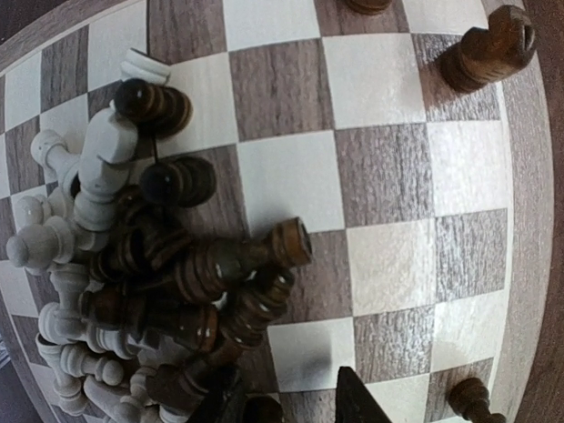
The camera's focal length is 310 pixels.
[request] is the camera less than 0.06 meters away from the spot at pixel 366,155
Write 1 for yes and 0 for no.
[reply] 0
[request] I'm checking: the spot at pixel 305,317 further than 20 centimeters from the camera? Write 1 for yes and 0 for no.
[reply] 0
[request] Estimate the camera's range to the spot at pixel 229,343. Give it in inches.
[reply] ~3.3 inches
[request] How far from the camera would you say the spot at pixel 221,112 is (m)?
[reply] ~0.092 meters
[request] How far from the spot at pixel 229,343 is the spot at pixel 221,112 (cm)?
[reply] ~7.0 centimeters
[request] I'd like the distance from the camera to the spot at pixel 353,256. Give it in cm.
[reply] ~9.4 centimeters
